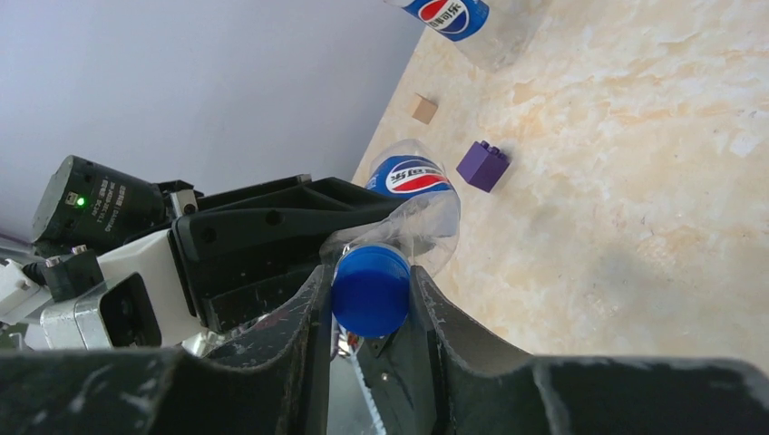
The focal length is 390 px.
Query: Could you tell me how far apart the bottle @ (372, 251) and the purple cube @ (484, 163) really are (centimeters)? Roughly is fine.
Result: ~28 centimeters.
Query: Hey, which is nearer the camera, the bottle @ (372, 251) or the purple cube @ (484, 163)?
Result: The bottle.
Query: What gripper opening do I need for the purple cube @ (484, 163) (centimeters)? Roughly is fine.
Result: ~4 centimeters.
